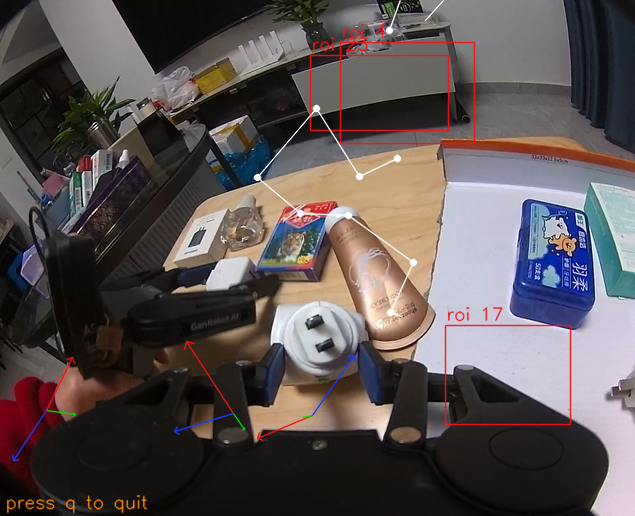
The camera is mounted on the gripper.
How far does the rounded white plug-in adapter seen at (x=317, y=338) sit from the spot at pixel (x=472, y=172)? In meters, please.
0.232 m.
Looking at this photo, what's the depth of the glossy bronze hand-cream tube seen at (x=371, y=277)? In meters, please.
0.213 m.
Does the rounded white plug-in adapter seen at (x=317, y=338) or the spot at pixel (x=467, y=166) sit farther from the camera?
The spot at pixel (x=467, y=166).
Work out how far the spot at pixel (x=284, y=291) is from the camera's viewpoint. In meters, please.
0.264 m.
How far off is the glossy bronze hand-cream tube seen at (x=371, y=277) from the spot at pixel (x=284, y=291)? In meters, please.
0.086 m.
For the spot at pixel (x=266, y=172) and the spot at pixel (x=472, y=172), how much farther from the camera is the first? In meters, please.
1.062 m.
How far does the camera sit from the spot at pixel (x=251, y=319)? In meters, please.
0.203 m.
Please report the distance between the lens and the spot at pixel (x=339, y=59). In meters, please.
0.948 m.
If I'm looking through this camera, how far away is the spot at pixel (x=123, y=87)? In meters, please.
1.424 m.
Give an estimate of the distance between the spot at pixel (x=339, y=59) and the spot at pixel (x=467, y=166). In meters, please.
1.048 m.
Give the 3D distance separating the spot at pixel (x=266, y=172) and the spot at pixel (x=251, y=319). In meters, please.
1.246 m.
